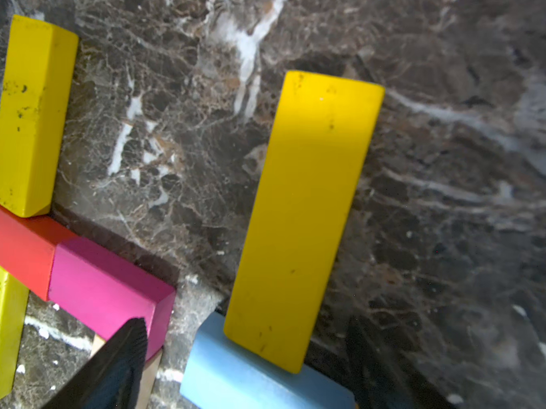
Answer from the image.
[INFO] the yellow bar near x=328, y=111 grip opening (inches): 1.1
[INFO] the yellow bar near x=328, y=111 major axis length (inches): 3.6
